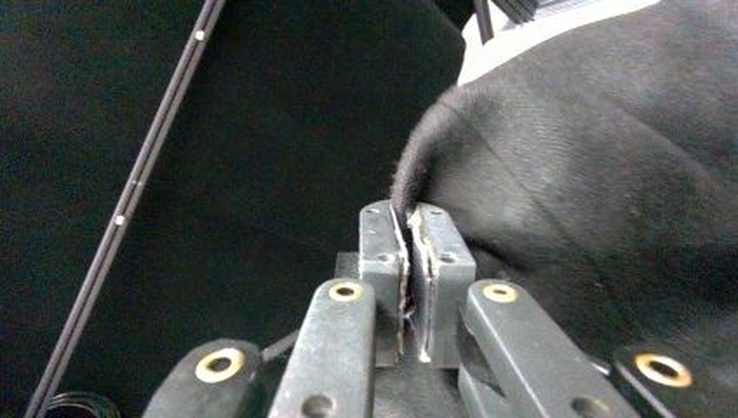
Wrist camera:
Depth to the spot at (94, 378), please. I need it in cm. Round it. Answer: About 113 cm from the camera.
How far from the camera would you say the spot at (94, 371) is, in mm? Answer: Approximately 1122 mm.
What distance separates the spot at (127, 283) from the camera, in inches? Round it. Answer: Close to 43 in.
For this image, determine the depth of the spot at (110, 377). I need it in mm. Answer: Estimated at 1147 mm.
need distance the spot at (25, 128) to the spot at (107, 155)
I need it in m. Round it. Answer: That's roughly 0.17 m.
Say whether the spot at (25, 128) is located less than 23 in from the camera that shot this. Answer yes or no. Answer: No.
